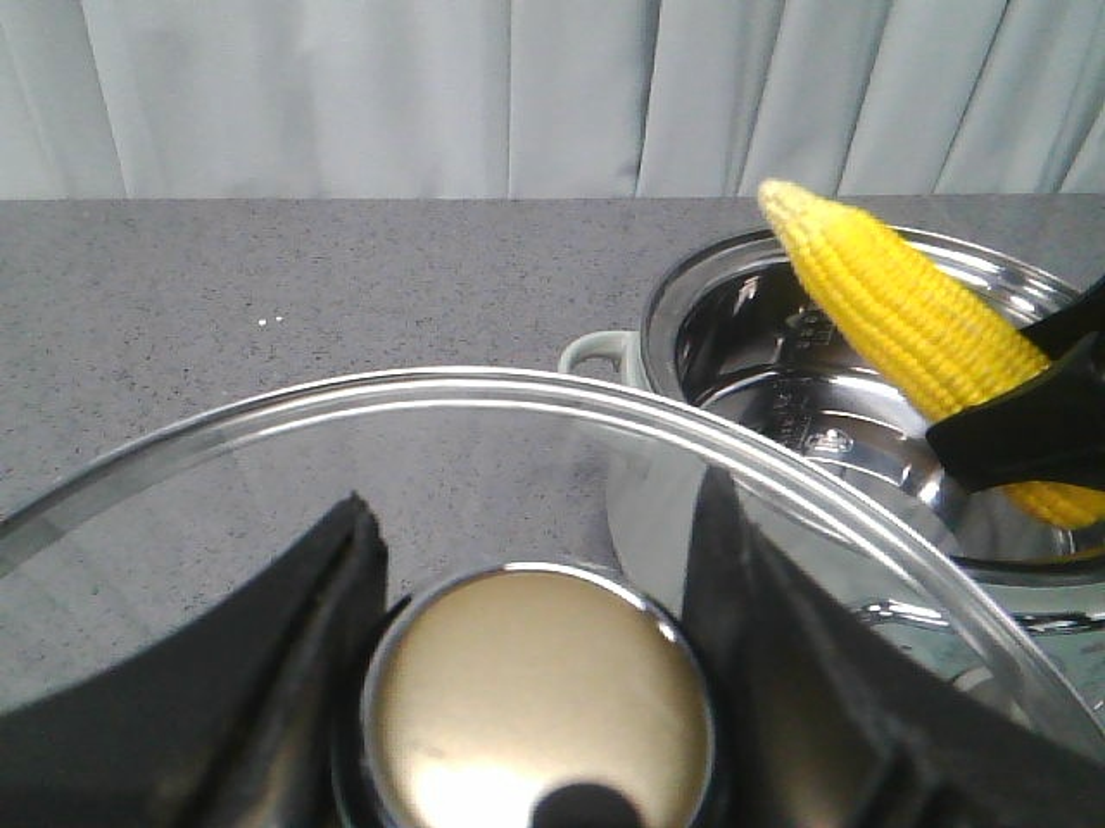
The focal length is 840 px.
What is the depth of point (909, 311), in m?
0.304
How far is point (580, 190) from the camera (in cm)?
75.3
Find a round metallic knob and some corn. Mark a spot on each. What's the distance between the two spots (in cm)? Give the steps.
Round metallic knob: pixel (536, 689), depth ≈ 9.5 cm
Corn: pixel (907, 318), depth ≈ 30.4 cm
Offset in the image plane ≈ 14.0 cm
Depth offset = 30.4 - 9.5 = 20.9 cm
Distance = √(offset in the image plane² + depth offset²) = √(14.0² + 20.9²) = 25.2 cm
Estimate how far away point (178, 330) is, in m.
0.583
